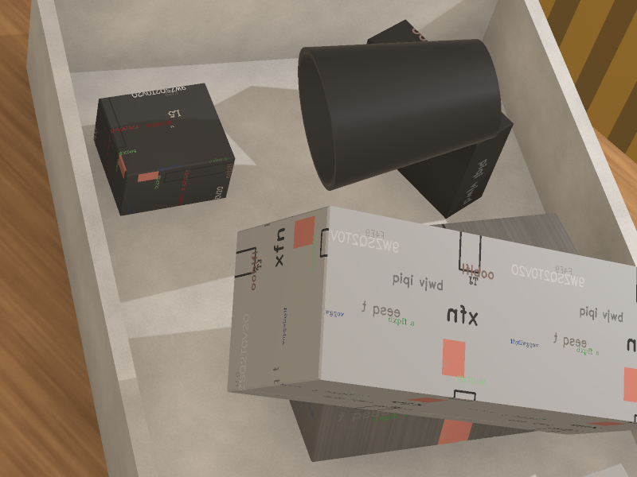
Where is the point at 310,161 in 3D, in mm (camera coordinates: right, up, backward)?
(-5, 46, -1023)

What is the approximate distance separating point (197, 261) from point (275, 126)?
0.375ft

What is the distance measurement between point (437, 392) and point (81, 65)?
0.377m

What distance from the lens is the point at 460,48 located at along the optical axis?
92.7 centimetres

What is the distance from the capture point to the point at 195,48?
1.039m

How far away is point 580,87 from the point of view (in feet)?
4.370

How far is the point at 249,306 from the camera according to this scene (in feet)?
2.547

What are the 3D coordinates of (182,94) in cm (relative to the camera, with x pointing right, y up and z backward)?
(-7.8, 8.3, -98.4)

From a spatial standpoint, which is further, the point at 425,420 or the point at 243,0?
the point at 243,0

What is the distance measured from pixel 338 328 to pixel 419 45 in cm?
25.0

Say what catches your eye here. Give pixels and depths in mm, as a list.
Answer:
- box [433, 324]: 755 mm

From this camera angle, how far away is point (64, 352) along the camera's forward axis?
3.011 ft

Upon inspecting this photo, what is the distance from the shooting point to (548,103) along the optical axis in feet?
3.334

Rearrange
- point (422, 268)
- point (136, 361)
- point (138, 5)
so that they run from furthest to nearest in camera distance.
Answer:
1. point (138, 5)
2. point (136, 361)
3. point (422, 268)

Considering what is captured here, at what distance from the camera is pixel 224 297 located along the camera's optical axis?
95.4 centimetres

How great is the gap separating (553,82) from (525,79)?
40 mm

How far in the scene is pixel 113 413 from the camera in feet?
2.784

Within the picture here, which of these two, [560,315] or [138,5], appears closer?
[560,315]
